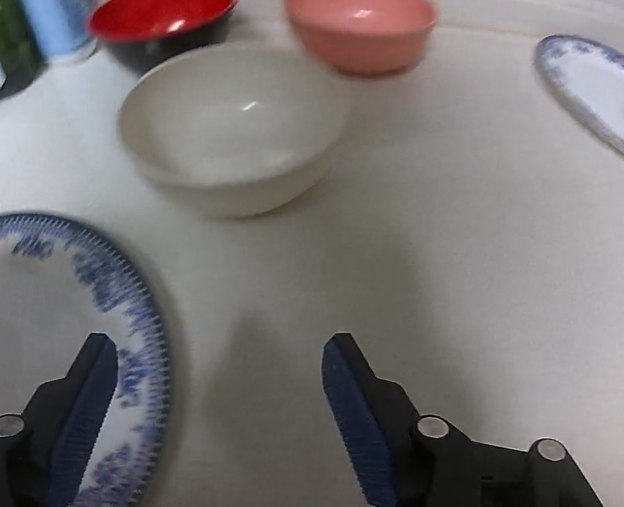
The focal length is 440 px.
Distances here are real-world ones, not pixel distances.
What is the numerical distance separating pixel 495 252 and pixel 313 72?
5.96 inches

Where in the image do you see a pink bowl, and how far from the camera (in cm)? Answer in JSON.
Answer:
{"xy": [362, 22], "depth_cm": 35.5}

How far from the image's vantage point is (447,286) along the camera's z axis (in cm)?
22.4

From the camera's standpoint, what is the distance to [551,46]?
0.374 m

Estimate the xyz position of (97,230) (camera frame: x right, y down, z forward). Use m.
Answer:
(-0.126, -0.012, 0.234)

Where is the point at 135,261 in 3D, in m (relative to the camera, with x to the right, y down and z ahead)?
(-0.096, 0.005, 0.223)

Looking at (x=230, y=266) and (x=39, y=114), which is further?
(x=39, y=114)

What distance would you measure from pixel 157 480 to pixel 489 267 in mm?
199

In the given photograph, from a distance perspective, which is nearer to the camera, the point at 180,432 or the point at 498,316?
the point at 180,432

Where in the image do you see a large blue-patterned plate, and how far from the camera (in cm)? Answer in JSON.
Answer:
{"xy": [2, 360], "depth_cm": 17.8}

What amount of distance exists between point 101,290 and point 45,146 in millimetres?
159

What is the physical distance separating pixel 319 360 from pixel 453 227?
0.112 metres

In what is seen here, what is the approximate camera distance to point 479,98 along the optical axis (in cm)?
32.5

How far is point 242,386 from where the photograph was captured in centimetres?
18.9

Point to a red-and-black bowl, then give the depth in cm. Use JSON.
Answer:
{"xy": [164, 18], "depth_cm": 32.5}

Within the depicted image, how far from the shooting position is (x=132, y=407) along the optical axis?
0.167 meters

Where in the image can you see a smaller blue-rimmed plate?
(622, 106)

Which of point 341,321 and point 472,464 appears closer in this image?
point 472,464

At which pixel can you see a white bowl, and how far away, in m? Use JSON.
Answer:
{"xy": [235, 127], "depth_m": 0.281}

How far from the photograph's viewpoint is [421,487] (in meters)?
0.069

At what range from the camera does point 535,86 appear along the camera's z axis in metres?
0.346

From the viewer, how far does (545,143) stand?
11.77 inches
